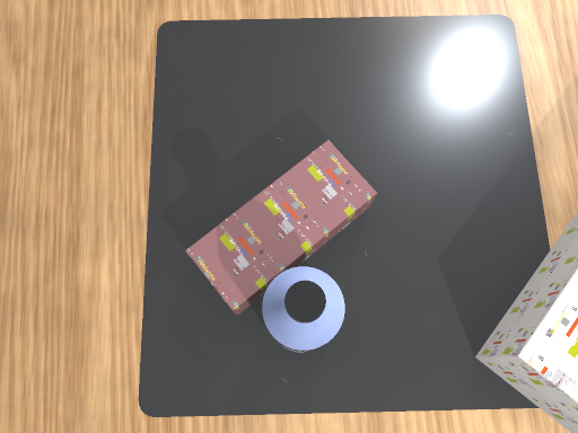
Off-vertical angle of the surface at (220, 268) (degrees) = 90
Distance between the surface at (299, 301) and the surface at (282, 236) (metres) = 0.130
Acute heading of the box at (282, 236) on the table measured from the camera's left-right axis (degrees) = 40
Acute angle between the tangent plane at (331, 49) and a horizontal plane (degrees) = 0
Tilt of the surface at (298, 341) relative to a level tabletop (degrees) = 56
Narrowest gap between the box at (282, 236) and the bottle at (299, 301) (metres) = 0.009
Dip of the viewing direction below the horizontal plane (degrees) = 75
